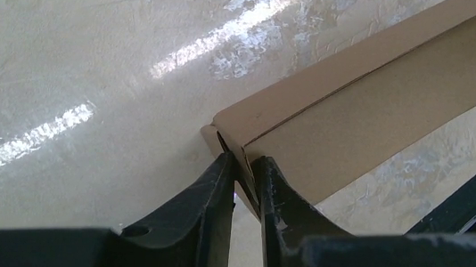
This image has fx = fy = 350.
(1) Sideways distance, fingertips to the plain brown cardboard paper box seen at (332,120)? I need it in centimetres. Roughly is fine.
Solution: right by 4
(2) depth from camera for the plain brown cardboard paper box
I need it in centimetres. Roughly is fine. Digits only.
Solution: 16
